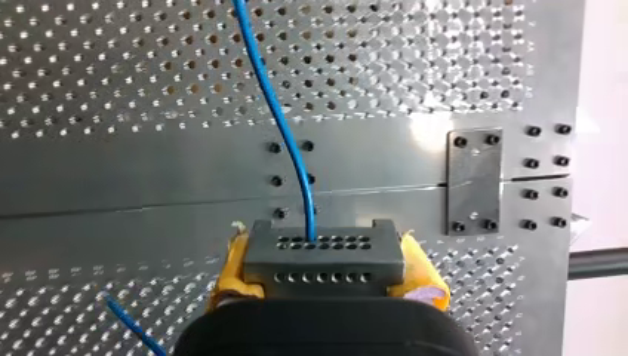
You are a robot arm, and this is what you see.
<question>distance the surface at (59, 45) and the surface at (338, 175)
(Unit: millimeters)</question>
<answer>260 millimetres</answer>
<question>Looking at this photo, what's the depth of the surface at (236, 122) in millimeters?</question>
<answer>394 millimetres</answer>
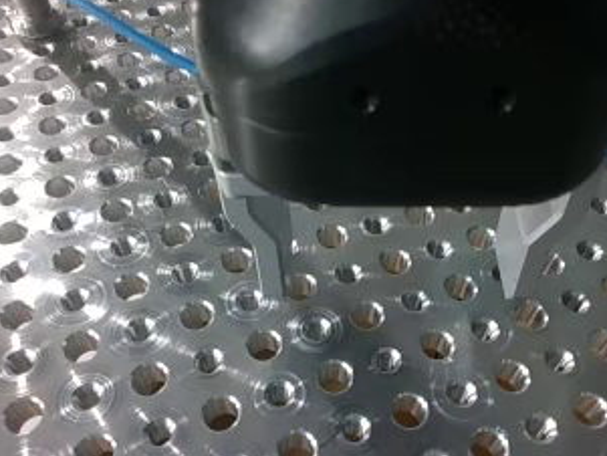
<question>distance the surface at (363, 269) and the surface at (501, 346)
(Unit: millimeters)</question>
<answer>42 millimetres</answer>
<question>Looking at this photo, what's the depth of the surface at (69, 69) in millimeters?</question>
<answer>226 millimetres</answer>
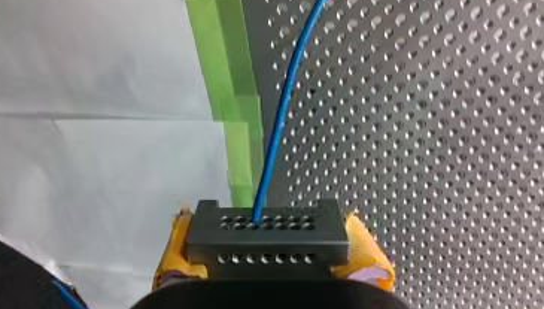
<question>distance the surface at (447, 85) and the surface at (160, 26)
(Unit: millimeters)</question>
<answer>269 millimetres</answer>
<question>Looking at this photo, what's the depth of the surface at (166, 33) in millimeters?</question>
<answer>422 millimetres</answer>
